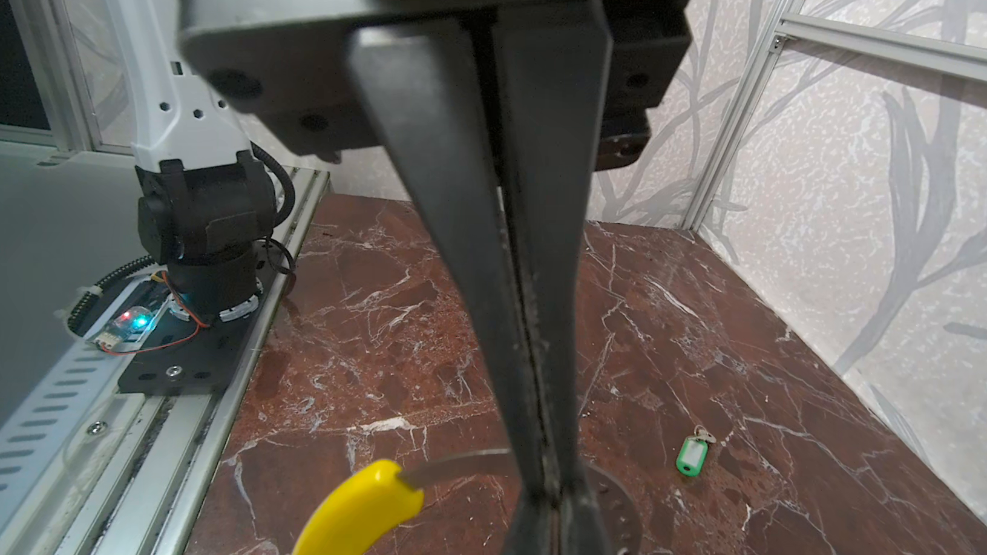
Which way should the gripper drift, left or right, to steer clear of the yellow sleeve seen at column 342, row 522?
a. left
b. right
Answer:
b.
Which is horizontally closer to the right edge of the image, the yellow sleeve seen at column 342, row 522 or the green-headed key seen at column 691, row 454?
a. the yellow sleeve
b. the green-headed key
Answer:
b.
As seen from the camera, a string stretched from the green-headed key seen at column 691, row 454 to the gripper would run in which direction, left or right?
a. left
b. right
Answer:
a.
